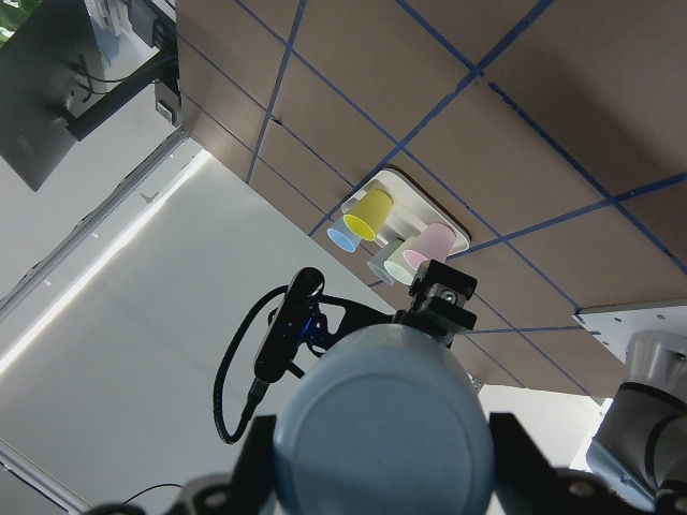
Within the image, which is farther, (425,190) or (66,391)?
(66,391)

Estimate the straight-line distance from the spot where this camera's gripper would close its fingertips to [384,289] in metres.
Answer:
1.304

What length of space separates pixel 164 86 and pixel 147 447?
65.98 inches

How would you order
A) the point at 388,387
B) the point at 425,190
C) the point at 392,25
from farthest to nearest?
the point at 425,190 → the point at 392,25 → the point at 388,387

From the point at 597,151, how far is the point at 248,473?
59.7cm

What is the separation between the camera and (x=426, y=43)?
619mm

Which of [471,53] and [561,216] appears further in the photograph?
[561,216]

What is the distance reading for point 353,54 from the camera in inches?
28.37

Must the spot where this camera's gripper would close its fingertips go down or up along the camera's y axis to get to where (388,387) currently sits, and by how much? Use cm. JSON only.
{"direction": "up", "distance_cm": 2.2}

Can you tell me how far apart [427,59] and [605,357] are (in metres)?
0.688

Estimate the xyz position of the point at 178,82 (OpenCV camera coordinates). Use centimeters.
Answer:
(-40.1, -42.2, 120.0)

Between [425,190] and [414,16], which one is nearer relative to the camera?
[414,16]

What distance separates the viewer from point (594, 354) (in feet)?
3.248

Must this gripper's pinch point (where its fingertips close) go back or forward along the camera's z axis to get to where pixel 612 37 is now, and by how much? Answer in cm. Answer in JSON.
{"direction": "forward", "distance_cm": 31.1}

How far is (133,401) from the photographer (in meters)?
2.272

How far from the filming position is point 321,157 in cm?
104.3

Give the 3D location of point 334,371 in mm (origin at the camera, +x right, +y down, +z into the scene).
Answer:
(-3, 31, 138)

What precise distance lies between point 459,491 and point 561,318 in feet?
2.980

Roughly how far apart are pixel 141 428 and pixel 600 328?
205.5 cm

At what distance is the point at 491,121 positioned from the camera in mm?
659

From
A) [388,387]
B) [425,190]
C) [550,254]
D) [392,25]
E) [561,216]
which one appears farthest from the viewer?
[425,190]

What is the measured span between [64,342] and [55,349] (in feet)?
0.158

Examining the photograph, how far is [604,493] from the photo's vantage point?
4.15 inches

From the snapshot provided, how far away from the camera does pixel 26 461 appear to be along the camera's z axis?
1220 millimetres

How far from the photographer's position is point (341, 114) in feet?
2.847

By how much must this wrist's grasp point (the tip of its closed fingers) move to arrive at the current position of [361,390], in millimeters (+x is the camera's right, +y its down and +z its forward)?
(-8, -22, -25)

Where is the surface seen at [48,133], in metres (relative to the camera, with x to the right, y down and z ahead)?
(-0.679, -0.284, 1.139)
